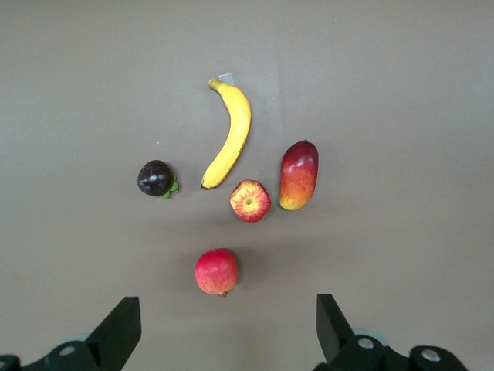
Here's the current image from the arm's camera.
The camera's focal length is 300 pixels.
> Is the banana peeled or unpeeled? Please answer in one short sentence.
The banana is unpeeled.
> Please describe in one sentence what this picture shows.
The picture shows a banana, a red and yellow apple, a mango, a pomegranate and a dark round fruit with a green stem end resting on a plain grey surface, with two black gripper jaws visible at the bottom edge.
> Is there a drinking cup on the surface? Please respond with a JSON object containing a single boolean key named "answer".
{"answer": false}
> What translation, sideways and vertical only, points the jaws at the banana near (x=230, y=135)?
0.9 inches to the left and 4.8 inches up, then it's aligned.
